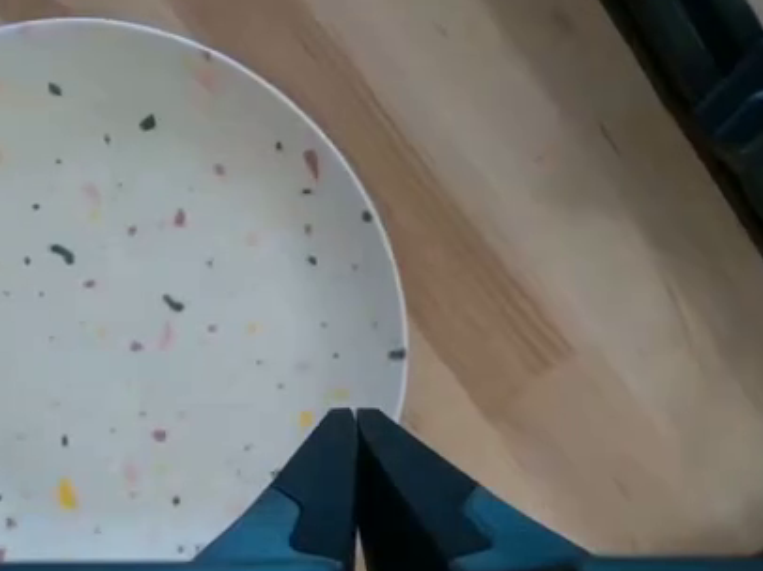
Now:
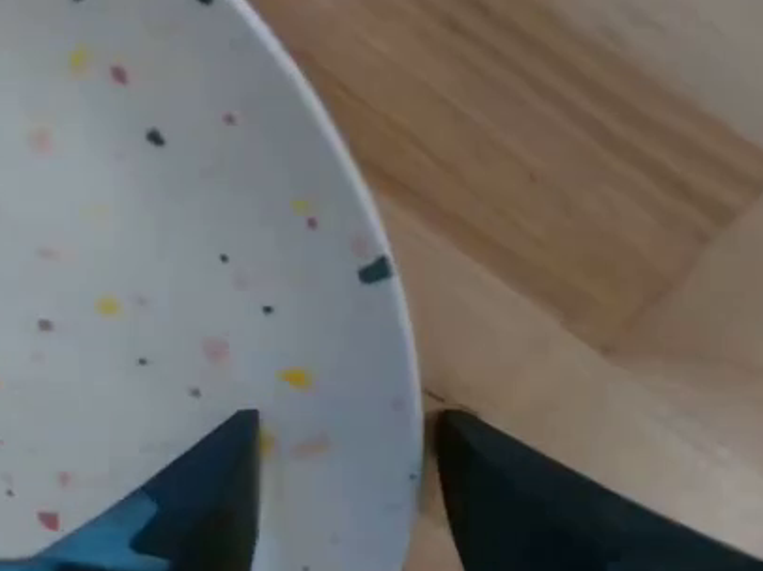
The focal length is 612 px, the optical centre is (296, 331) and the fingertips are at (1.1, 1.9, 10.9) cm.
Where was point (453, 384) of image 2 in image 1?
[410, 412]
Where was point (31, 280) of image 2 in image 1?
[215, 304]
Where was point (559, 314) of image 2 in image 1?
[467, 389]
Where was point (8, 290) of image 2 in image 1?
[200, 304]
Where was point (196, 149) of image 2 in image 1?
[331, 273]
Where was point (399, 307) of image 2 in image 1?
[403, 374]
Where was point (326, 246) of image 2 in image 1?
[377, 337]
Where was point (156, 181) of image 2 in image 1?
[304, 280]
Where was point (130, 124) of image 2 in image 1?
[302, 251]
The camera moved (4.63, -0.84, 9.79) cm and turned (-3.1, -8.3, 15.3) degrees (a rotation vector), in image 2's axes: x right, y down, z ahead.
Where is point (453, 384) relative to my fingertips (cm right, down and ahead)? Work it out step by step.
Same point in image 1: (410, 412)
Lens distortion: small
Corrected for the turn = (410, 412) rotated by (3.1, 8.3, -15.3) degrees = (517, 335)
Parallax in x = 517 - 453 = 64 px
Pixels from centre = 517 - 296 = 221 px
Depth = (focal length × move right - pixels from centre × move ahead) / parallax = (612 × 4.63 - 221 × 9.79) / 64 = (2833.56 - 2163.59) / 64 = 669.97 / 64 = 10.5 cm
Right of the camera = (x - centre x) × depth / focal length = (453 - 296) × 10.5 / 612 = 2.7 cm
Down from the camera = (y - centre y) × depth / focal length = (384 - 331) × 10.5 / 612 = 0.9 cm
From the fingertips = (right, down, depth) - fingertips = (2.7, 0.9, 10.5) - (1.1, 1.9, 10.9) = (1.6, -1.0, -0.4) cm
Between the fingers? maybe
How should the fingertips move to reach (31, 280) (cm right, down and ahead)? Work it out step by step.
Same point in image 1: (215, 304)
Lens distortion: small
Corrected for the turn = (215, 304) rotated by (3.1, 8.3, -15.3) degrees = (294, 282)
Parallax in x = 294 - 31 = 263 px
Pixels from centre = 294 - 296 = -2 px
Depth = (focal length × move right - pixels from centre × move ahead) / parallax = (612 × 4.63 - (-2) × 9.79) / 263 = (2833.56 - (-19.58)) / 263 = 2853.14 / 263 = 10.8 cm
Right of the camera = (x - centre x) × depth / focal length = (31 - 296) × 10.8 / 612 = -4.7 cm
Down from the camera = (y - centre y) × depth / focal length = (280 - 331) × 10.8 / 612 = -0.9 cm
From the fingertips = (right, down, depth) - fingertips = (-4.7, -0.9, 10.8) - (1.1, 1.9, 10.9) = (-5.8, -2.8, -0.1) cm
Between the fingers? no
